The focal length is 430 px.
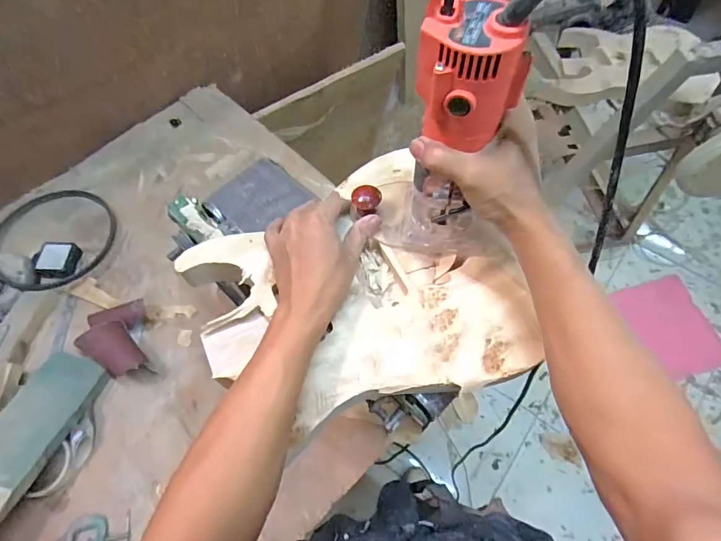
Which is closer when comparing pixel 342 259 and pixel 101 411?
pixel 342 259

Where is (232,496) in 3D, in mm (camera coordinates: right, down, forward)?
(-95, 166, 320)

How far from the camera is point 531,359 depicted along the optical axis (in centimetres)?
42.8

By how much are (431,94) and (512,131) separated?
81mm

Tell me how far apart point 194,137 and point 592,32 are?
102.4 cm

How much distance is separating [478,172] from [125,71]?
0.89 meters

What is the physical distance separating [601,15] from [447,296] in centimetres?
113.8

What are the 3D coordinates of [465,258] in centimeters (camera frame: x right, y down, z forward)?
(11.5, -1.3, 47.2)

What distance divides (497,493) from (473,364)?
1.09 m

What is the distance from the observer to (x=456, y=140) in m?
0.35

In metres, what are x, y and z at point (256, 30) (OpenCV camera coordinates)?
(-0.267, -0.615, 1.112)

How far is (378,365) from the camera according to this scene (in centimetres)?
42.4

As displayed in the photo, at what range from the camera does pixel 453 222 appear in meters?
0.48

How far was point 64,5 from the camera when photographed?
75.0cm

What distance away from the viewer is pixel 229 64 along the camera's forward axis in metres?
1.11

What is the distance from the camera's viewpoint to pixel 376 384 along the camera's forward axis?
1.376 ft

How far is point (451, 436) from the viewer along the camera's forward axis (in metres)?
1.36

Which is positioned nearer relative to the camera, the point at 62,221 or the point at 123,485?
the point at 123,485

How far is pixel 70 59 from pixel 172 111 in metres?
0.23

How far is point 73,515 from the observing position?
2.143 feet

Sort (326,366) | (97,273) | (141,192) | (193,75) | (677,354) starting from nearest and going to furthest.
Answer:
1. (326,366)
2. (97,273)
3. (141,192)
4. (193,75)
5. (677,354)

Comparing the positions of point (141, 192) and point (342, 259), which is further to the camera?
point (141, 192)

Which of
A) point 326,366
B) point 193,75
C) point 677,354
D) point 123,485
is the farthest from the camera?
point 677,354
